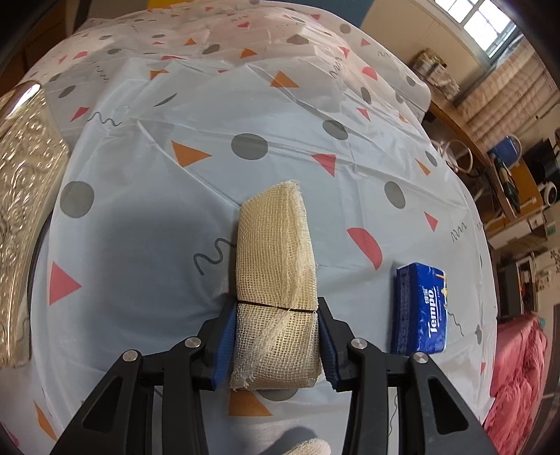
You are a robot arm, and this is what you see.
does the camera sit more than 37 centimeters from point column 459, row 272 no
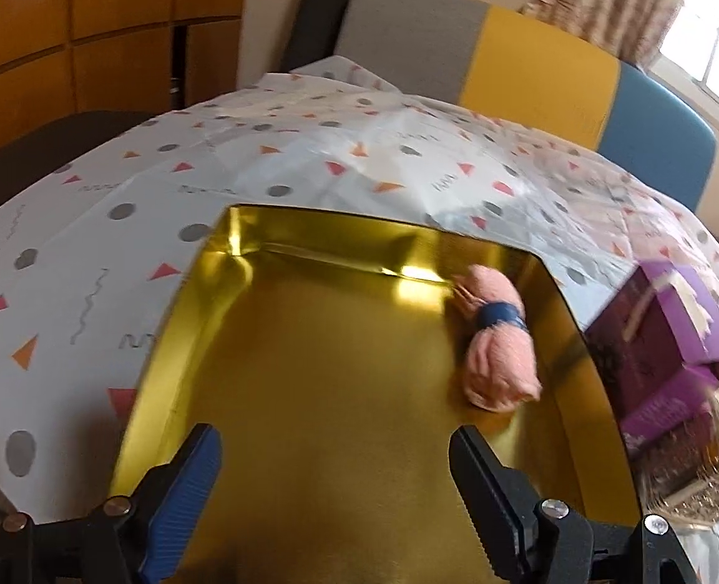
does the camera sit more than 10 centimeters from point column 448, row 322 yes
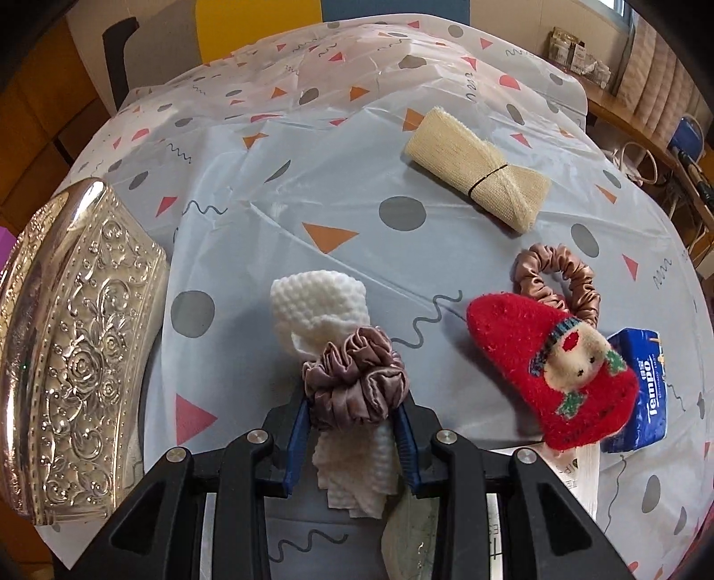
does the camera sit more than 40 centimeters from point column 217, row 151 no
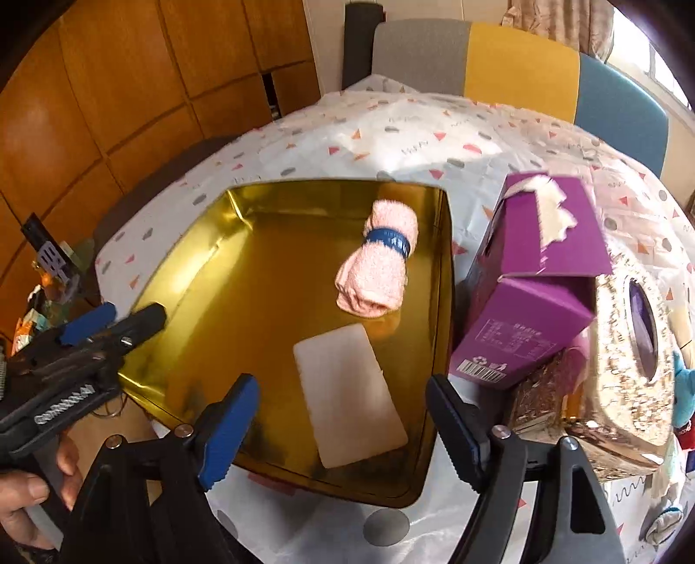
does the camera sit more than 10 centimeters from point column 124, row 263 yes
